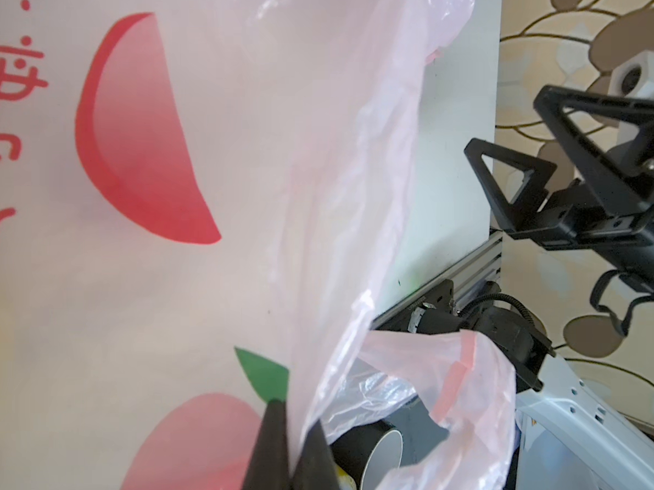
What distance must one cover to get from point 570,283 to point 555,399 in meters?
0.358

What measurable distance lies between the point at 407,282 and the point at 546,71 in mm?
427

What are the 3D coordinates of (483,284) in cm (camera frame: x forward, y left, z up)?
(72.7, -28.6, -6.6)

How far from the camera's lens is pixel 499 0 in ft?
1.929

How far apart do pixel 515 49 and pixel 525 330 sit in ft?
1.569

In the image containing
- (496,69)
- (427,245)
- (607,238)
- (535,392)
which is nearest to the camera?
(607,238)

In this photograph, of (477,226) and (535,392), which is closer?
(535,392)

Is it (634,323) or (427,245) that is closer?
(427,245)

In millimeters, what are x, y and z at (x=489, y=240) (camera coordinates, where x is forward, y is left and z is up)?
(720, -296, 11)

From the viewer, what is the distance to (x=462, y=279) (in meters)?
0.645

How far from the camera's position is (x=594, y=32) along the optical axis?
0.590m

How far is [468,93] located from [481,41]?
3.03 inches

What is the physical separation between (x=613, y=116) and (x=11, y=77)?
34.8 cm

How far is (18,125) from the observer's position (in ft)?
0.582

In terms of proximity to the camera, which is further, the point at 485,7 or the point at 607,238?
the point at 485,7

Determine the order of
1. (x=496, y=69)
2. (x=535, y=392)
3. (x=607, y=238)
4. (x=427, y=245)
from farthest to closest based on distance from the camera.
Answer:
1. (x=496, y=69)
2. (x=427, y=245)
3. (x=535, y=392)
4. (x=607, y=238)

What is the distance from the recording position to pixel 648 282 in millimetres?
294

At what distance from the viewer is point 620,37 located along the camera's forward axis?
57.3cm

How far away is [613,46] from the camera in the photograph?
22.85 inches

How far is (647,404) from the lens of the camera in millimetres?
670

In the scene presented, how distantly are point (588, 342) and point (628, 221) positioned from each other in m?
0.545

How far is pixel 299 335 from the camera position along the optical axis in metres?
0.089

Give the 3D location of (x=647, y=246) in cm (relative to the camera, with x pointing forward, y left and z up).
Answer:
(26.5, -20.8, 0.0)
